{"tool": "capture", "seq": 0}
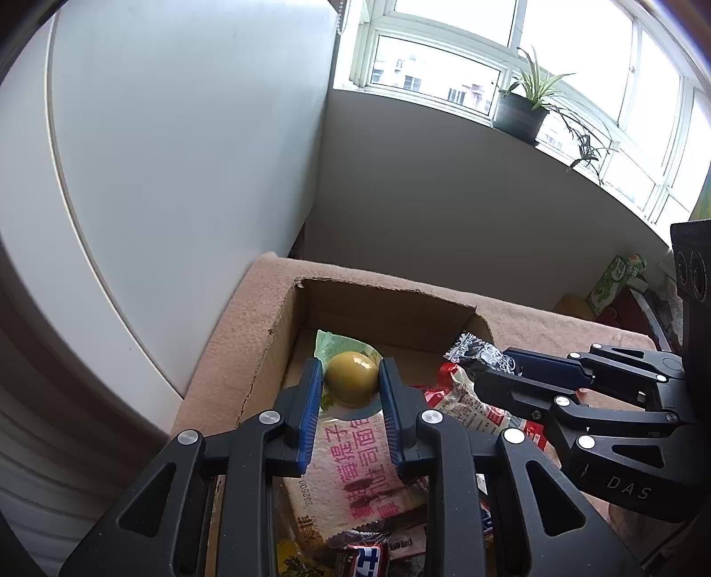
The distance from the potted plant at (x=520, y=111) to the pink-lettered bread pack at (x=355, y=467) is 772 mm.
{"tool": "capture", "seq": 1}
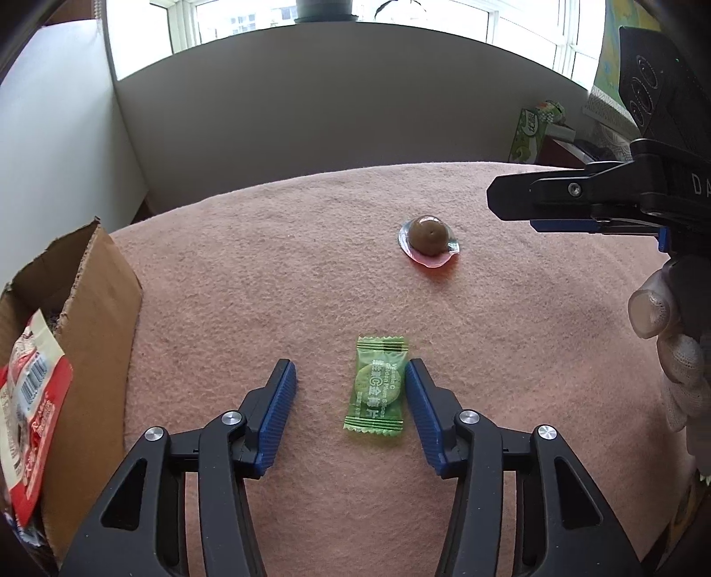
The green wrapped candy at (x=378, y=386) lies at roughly 112 mm from the camera.
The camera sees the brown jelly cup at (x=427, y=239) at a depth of 160 mm.
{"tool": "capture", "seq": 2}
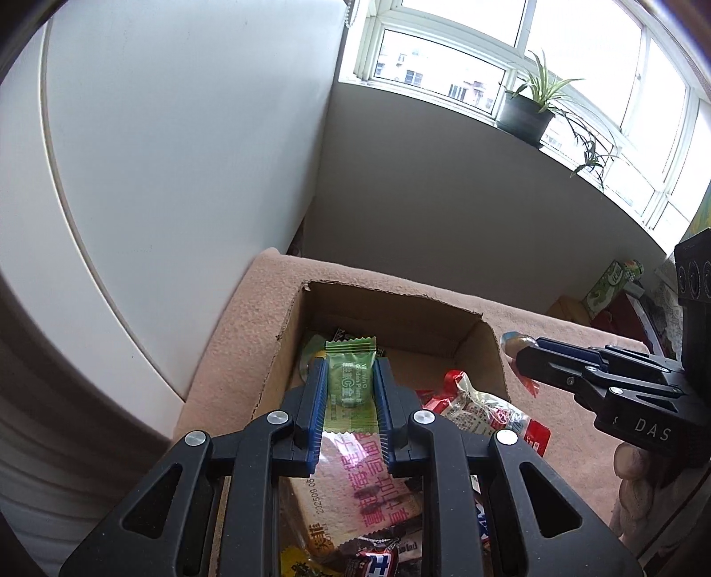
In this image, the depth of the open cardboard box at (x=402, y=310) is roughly 229 mm.
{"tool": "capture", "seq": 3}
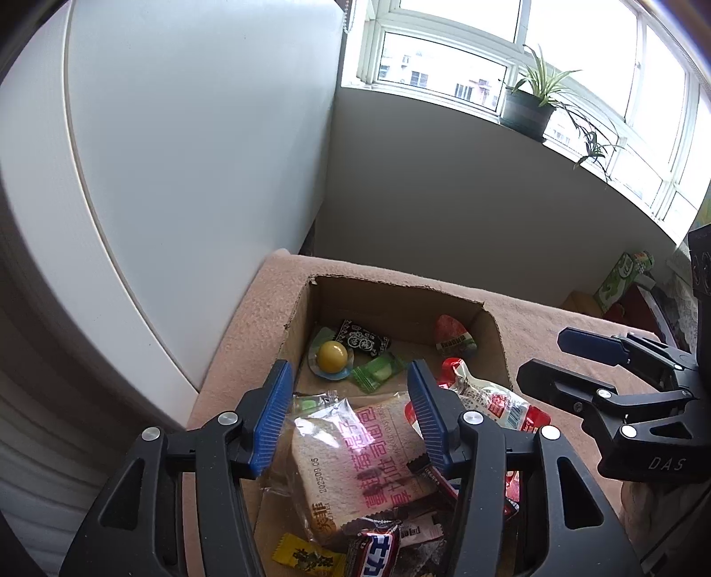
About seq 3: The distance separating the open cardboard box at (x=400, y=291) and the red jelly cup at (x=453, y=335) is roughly 63 mm.
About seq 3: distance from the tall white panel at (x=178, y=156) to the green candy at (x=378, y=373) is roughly 226 mm
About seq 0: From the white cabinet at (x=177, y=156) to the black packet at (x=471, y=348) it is 219 mm.
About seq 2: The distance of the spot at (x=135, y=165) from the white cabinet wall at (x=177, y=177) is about 43 mm.
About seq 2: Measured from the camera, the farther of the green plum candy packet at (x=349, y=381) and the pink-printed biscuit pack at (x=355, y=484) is the pink-printed biscuit pack.
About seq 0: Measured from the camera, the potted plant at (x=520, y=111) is 465 mm away.
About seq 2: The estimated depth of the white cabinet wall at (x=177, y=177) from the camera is 135 mm.
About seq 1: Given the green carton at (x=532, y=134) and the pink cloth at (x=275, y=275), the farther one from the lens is the green carton.
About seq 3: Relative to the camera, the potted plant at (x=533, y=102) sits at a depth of 428 mm.
